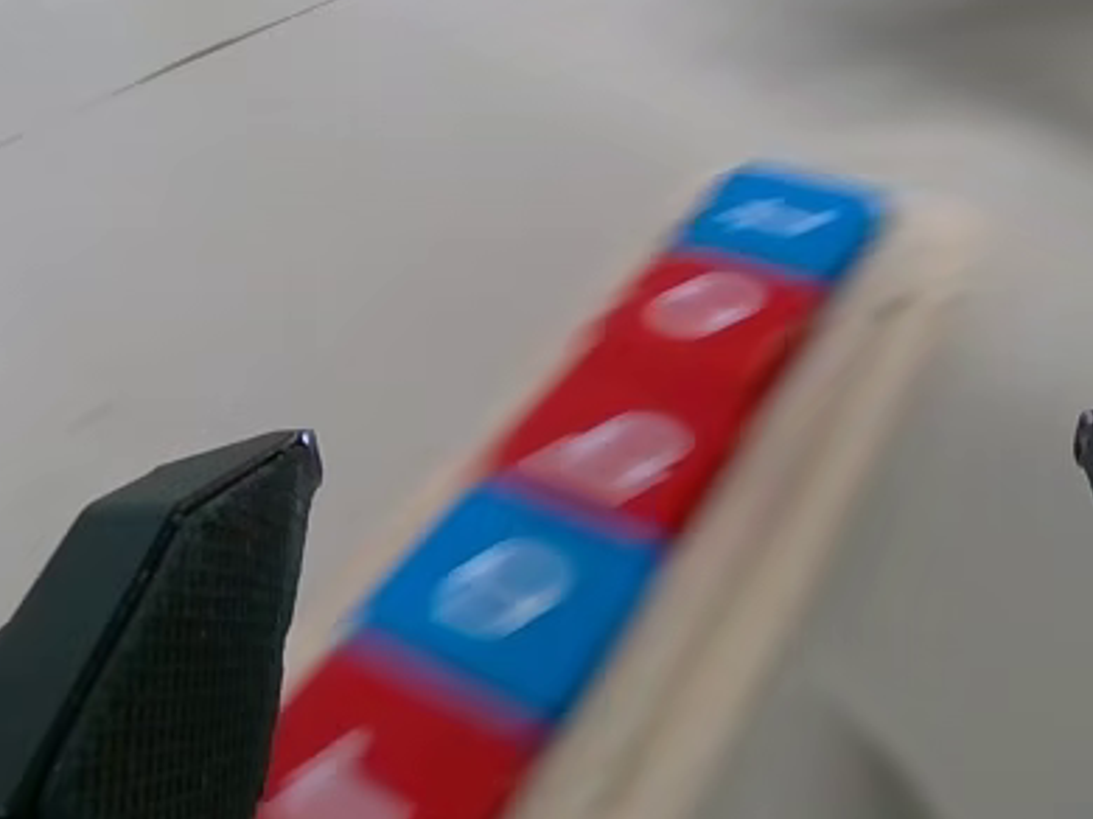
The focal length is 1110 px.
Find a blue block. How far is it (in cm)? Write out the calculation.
Pixel: (514, 593)
Endpoints: (417, 544), (615, 638)
Size in pixels = sqrt((615 - 417)^2 + (638 - 544)^2) = 219 px
True size ≈ 3.1 cm
Depth = focal length * true size / size in pixels = 1110 * 3.1 / 219 = 15.7 cm
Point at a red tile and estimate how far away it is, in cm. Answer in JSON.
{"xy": [390, 778], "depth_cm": 13.0}
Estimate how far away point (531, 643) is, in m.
0.144
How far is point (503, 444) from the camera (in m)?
0.171
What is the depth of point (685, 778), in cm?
13.6
